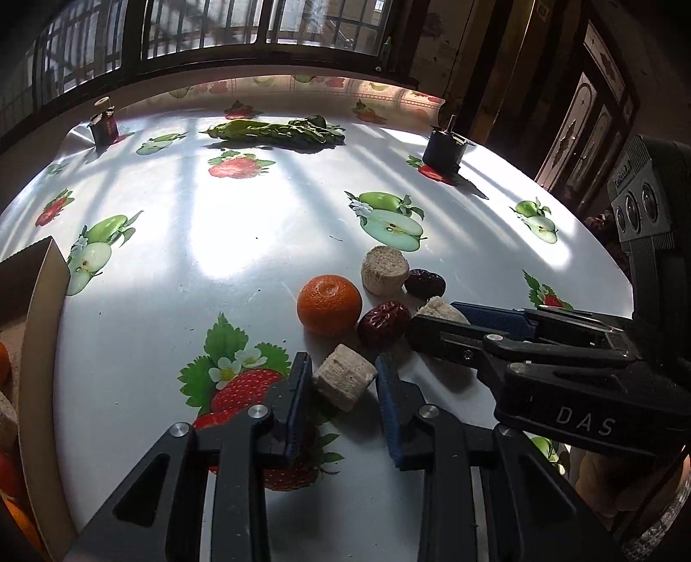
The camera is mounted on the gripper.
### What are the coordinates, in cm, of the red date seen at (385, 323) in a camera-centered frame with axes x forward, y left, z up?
13.0, -2.0, -1.6

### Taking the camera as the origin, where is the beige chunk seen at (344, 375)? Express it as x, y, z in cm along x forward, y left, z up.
10.4, 0.0, -3.4

